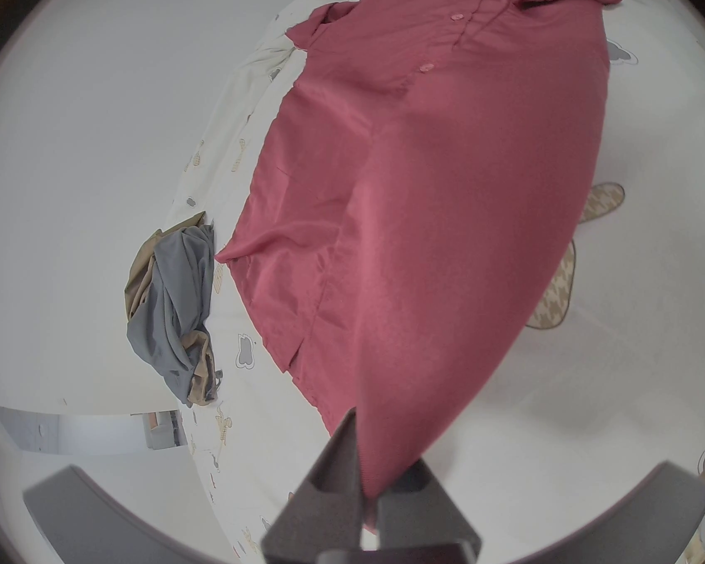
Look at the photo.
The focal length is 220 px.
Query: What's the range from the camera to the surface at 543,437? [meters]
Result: Approximately 0.056 metres.
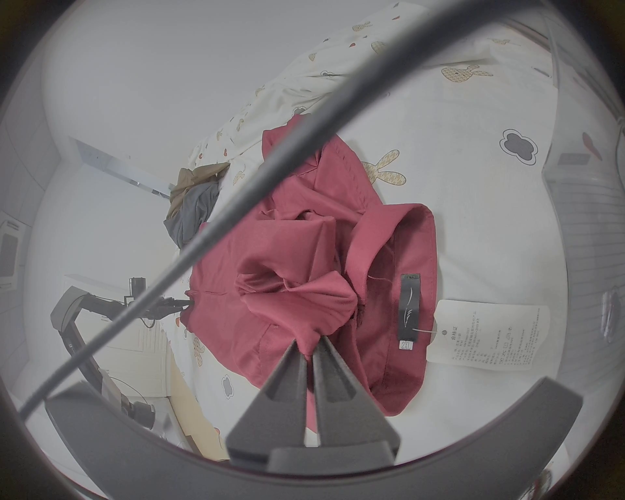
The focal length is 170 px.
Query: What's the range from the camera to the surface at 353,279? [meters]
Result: Approximately 0.128 metres.
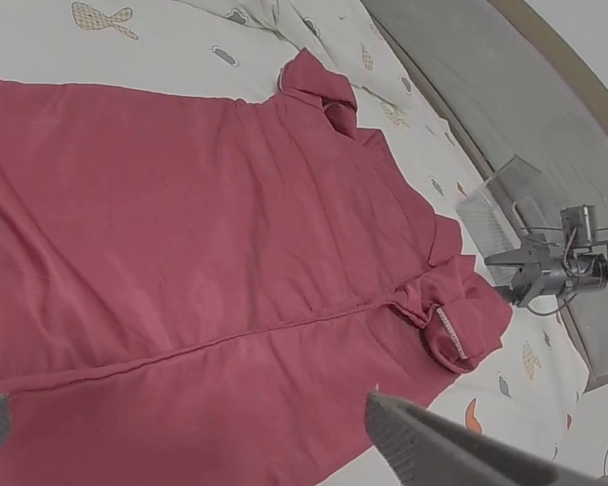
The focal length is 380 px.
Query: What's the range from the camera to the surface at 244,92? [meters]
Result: Approximately 0.448 metres.
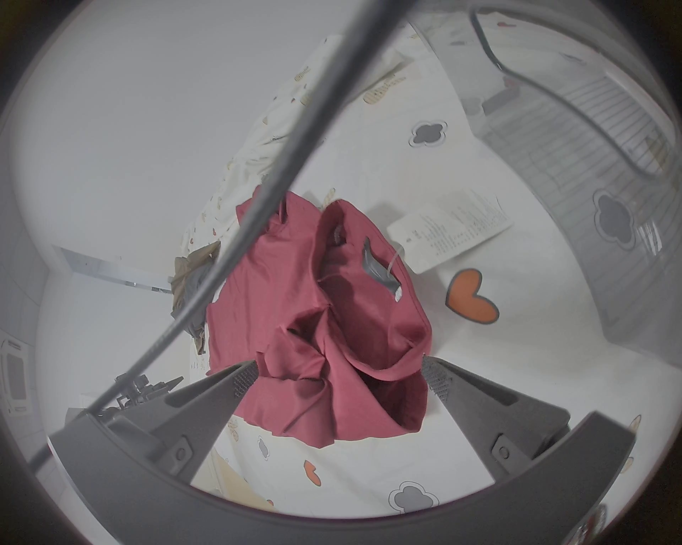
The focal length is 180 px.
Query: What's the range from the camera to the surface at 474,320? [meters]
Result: Approximately 0.110 metres.
